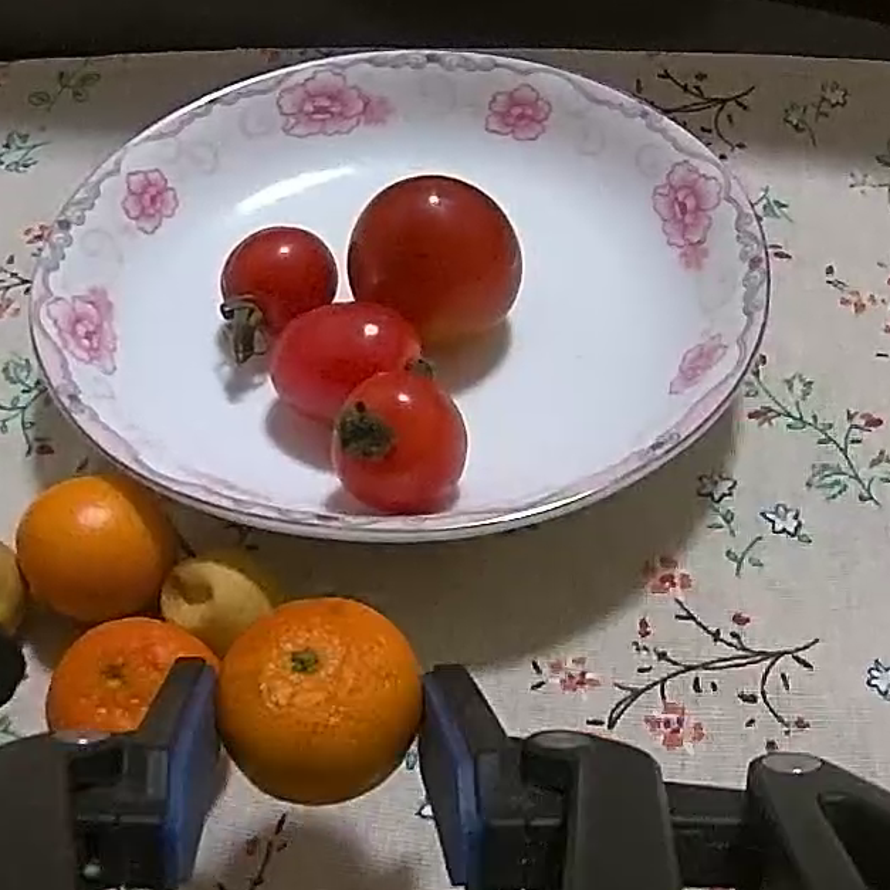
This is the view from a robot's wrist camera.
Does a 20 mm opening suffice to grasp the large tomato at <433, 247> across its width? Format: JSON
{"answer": false}

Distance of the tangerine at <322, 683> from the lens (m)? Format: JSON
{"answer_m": 0.142}

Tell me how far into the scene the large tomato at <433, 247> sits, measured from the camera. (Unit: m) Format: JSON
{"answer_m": 0.244}

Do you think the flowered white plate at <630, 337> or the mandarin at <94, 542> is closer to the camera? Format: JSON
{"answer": "mandarin"}

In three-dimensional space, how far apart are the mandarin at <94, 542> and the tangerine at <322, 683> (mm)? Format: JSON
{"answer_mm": 87}

